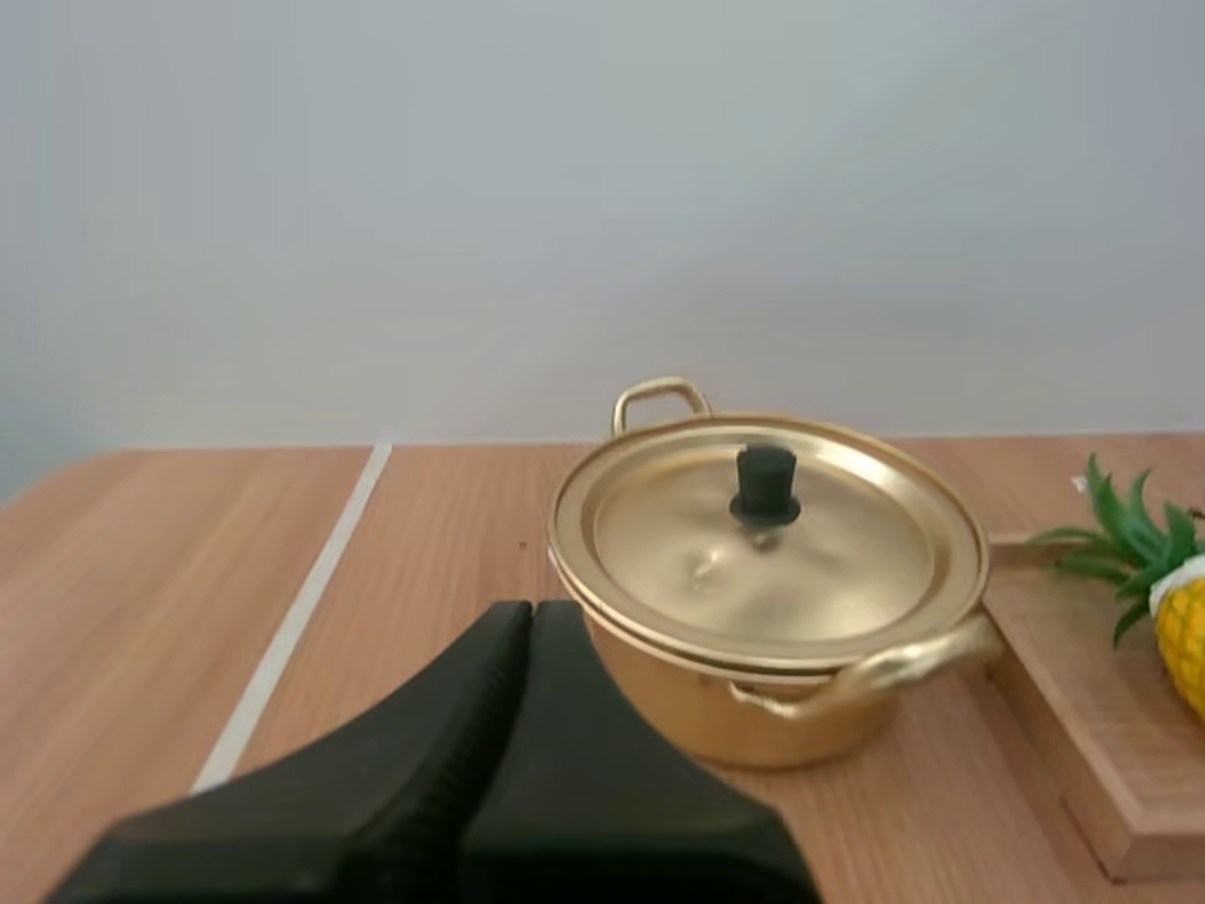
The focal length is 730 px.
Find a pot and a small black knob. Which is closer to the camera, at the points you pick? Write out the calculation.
Pot: pixel (744, 712), depth ≈ 24.6 cm
Small black knob: pixel (763, 483), depth ≈ 27.5 cm
Depths: 24.6 < 27.5
Closer: pot
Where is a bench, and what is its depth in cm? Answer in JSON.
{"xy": [132, 567], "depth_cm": 38.8}
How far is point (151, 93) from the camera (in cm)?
39.2
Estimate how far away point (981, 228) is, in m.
0.437
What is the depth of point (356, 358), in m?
0.475
